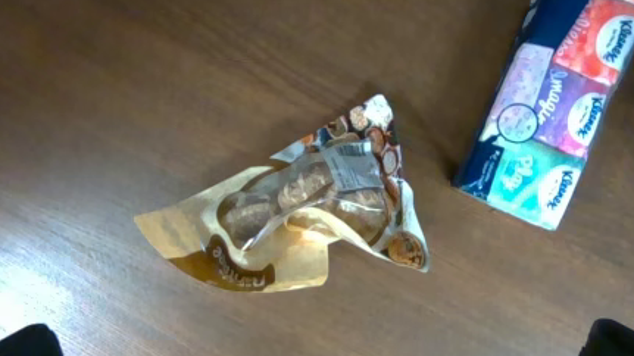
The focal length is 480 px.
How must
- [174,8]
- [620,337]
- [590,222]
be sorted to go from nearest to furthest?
[620,337] → [590,222] → [174,8]

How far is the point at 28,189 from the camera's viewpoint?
42.5cm

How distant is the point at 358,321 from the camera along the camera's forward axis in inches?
15.57

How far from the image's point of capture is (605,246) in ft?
1.212

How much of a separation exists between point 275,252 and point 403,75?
6.80 inches

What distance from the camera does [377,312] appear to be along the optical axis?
393 millimetres

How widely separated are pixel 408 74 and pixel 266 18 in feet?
0.407

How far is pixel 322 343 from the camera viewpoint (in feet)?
1.312

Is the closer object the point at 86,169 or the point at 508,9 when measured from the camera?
the point at 508,9

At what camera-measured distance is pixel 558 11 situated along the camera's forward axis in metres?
0.316

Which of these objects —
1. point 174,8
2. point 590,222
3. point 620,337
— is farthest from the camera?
point 174,8

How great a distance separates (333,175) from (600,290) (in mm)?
237

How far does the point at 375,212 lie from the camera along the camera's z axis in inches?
13.52

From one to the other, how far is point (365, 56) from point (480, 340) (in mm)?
251

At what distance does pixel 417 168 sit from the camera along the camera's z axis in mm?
385

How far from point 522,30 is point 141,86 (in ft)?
1.002

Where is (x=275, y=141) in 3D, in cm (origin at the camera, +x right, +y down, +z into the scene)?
(-3.3, -2.9, 39.5)

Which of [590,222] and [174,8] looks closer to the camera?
[590,222]

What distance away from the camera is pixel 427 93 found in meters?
0.381

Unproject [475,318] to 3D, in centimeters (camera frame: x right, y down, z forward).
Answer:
(13.0, 11.5, 38.4)

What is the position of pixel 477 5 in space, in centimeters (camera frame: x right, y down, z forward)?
(12.8, -13.8, 37.4)

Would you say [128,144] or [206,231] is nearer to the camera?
[206,231]

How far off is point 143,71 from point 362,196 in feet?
0.705
